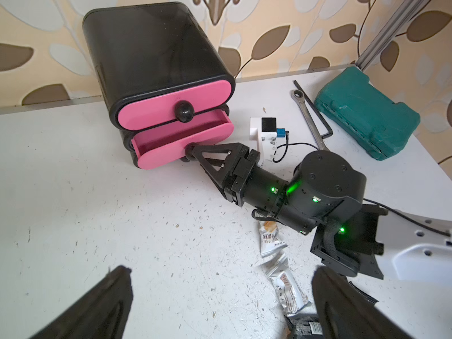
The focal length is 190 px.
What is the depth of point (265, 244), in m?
0.358
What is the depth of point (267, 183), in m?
0.280
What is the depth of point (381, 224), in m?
0.219
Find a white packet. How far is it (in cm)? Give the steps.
Position in the image: (293, 300)
Opposite edges: (275, 290), (295, 280)
Apparent span = sqrt((295 - 275)^2 + (290 - 280)^2) = 22 px
True span ≈ 3.8 cm
Distance from the camera = focal length * true span / apparent span = 190 * 3.8 / 22 = 32.8 cm
